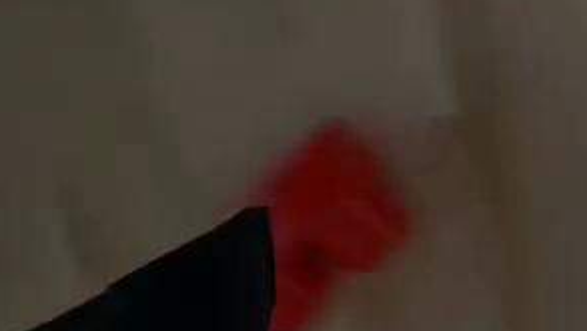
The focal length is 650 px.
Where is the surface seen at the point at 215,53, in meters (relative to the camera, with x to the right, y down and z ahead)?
(-0.024, -0.037, 0.218)

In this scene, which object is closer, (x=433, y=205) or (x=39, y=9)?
(x=433, y=205)

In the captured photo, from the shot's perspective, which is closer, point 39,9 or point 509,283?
point 509,283

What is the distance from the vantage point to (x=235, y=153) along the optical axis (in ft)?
0.72

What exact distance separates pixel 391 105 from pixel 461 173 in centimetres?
3.0

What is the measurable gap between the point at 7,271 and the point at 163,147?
0.248ft

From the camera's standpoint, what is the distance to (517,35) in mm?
187

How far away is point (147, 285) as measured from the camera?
0.08m

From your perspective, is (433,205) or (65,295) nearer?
(433,205)

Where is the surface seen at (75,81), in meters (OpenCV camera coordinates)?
(-0.072, -0.029, 0.235)

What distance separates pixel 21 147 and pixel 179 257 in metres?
0.17

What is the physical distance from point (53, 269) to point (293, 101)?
0.11 meters

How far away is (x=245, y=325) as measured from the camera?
3.72 inches

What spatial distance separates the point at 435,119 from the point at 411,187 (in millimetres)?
23

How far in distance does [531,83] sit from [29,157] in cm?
17.2

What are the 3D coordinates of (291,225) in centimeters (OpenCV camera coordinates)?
(0.0, 1.7, 18.8)

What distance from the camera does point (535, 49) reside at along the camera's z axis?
185 millimetres

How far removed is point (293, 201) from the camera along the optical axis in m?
0.19

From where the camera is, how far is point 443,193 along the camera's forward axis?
20.0 centimetres

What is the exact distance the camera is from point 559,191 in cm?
18.9

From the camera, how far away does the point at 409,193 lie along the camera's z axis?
0.20 m
